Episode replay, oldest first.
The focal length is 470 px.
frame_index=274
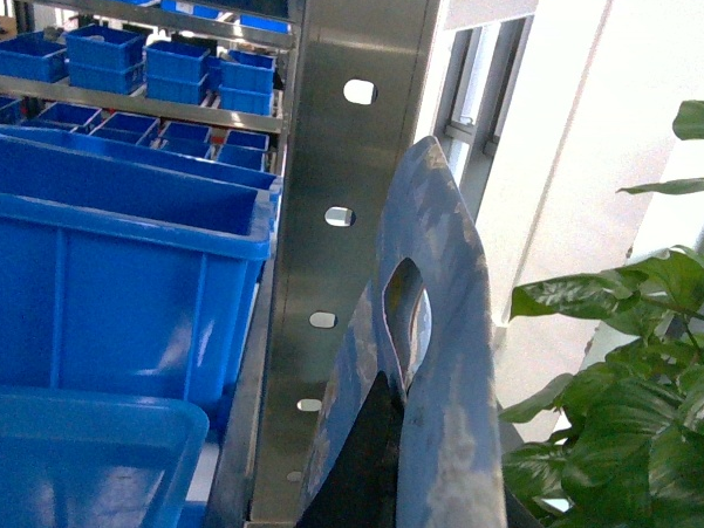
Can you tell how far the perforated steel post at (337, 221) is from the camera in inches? 7.8 inches, roughly.
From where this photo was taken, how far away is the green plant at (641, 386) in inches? 31.4 inches from the camera.
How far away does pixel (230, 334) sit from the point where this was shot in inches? The camera is 15.2 inches from pixel (230, 334).
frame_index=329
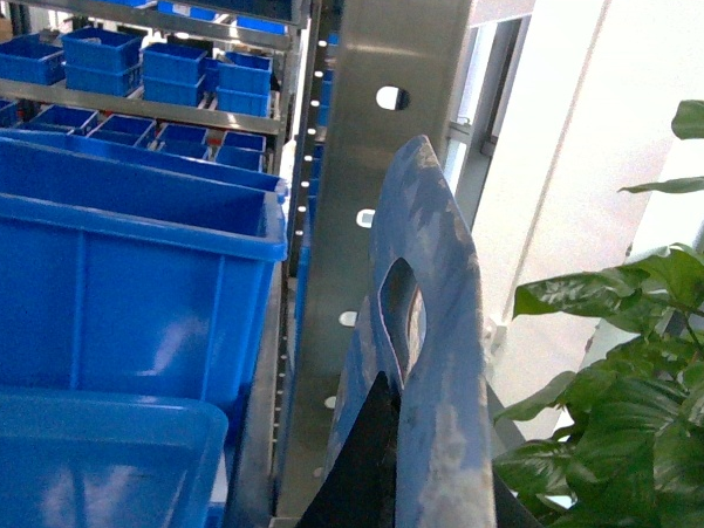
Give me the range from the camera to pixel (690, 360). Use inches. Looks like 34.4 inches.
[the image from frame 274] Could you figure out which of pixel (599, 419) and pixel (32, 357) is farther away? Pixel (599, 419) sits farther back.
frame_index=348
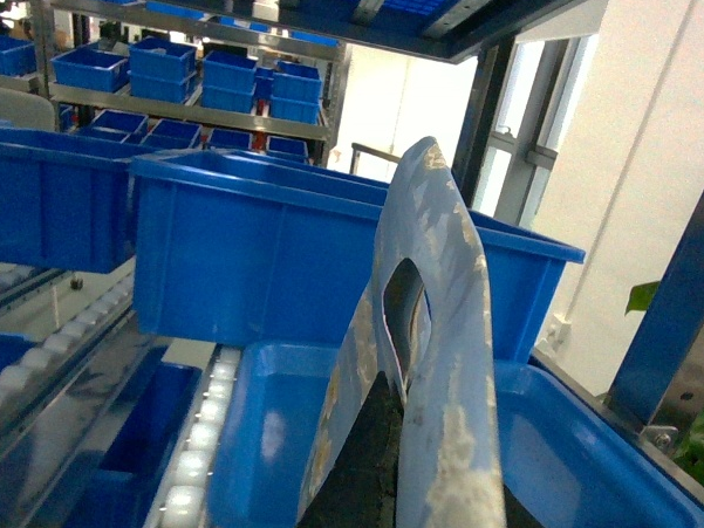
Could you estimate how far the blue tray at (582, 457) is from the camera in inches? Looks like 15.8 inches.
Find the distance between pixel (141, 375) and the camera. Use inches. It's 15.8 inches away.
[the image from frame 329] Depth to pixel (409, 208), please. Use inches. Roughly 3.6 inches.
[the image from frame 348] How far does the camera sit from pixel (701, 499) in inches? About 13.7 inches.
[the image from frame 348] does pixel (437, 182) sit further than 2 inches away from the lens yes
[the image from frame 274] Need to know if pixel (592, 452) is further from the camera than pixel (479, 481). yes
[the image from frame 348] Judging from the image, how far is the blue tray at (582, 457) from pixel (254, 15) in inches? Estimated: 35.6 inches.
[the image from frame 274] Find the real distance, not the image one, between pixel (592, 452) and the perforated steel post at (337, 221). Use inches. Just about 32.9 inches.
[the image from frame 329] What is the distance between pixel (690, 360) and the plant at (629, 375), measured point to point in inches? Best guess: 5.7 inches.
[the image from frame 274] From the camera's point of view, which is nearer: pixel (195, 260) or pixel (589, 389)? That would be pixel (195, 260).
